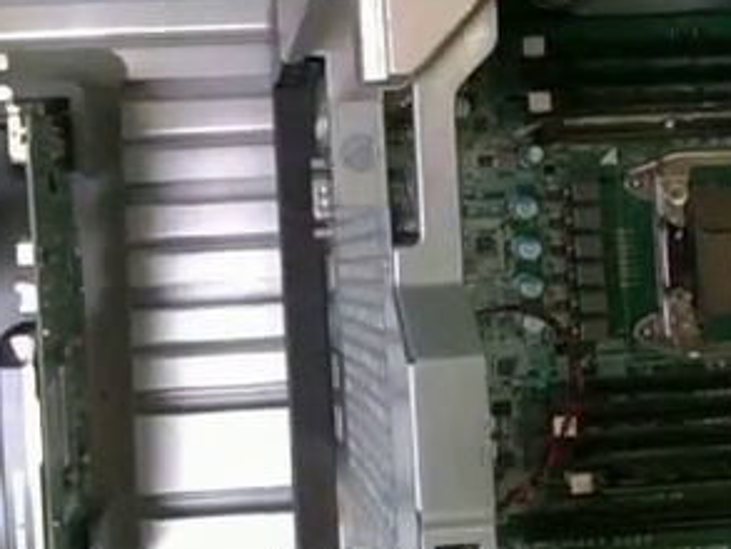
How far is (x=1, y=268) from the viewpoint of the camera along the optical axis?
35.9cm

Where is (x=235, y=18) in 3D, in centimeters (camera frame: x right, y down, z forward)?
(-5.1, -10.0, 37.6)

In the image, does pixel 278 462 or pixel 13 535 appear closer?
pixel 13 535

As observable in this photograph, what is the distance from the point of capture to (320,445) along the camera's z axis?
366 mm

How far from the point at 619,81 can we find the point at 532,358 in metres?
0.11

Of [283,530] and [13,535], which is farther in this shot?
[283,530]

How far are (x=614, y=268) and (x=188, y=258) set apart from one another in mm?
161

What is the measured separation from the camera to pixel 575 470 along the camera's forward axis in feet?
1.20

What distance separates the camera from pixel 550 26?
0.37m

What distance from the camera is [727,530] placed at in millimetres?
386

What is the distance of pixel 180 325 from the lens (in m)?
0.37

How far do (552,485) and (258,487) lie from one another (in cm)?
11.0

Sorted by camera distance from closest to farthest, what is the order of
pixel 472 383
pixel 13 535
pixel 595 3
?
pixel 472 383 < pixel 13 535 < pixel 595 3

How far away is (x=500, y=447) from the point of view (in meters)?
0.37

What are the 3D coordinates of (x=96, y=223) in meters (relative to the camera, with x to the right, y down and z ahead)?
(-0.102, -0.019, 0.365)

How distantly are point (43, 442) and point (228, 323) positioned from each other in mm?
104

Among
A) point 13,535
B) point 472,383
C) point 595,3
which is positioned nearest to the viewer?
point 472,383

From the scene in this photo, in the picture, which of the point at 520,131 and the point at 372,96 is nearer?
the point at 372,96

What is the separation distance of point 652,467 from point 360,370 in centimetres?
14.7

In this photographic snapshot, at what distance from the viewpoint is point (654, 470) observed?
37.9cm

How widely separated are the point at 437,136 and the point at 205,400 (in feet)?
0.60

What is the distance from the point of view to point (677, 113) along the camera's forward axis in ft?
1.25

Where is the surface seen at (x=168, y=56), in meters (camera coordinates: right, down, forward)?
(-0.077, -0.085, 0.373)
